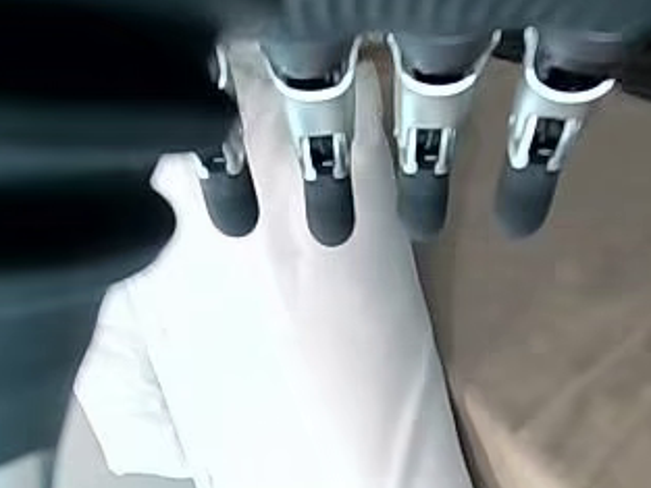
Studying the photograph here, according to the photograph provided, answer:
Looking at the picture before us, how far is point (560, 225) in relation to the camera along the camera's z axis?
384 mm

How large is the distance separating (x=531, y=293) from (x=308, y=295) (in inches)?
4.67

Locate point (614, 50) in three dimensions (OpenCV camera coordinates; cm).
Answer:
(4.3, -2.8, 10.2)

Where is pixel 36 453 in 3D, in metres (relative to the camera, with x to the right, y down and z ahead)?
(-0.031, 0.023, 0.069)

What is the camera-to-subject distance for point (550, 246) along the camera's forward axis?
0.370m

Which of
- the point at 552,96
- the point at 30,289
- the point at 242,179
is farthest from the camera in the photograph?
the point at 242,179

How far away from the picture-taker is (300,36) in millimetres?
83

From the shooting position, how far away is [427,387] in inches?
11.31

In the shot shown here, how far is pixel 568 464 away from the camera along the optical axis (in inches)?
10.18

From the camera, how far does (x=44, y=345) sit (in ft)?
0.209

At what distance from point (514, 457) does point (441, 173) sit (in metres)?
0.163

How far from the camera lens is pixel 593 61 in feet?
0.352

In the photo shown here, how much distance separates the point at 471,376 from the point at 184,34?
268 millimetres

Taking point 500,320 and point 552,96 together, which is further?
point 500,320

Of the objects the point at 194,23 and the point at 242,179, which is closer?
the point at 194,23

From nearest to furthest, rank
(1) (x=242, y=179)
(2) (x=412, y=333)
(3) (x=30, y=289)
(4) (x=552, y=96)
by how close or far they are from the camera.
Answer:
1. (3) (x=30, y=289)
2. (4) (x=552, y=96)
3. (1) (x=242, y=179)
4. (2) (x=412, y=333)

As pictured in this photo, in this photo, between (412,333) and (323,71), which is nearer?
(323,71)

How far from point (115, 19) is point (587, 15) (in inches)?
2.37

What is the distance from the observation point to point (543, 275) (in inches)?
13.90

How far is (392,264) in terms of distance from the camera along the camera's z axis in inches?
12.53

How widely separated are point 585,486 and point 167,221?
0.778 ft

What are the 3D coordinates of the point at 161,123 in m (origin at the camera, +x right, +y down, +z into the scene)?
(-0.015, -0.011, 0.064)

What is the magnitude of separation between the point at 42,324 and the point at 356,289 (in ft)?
0.827
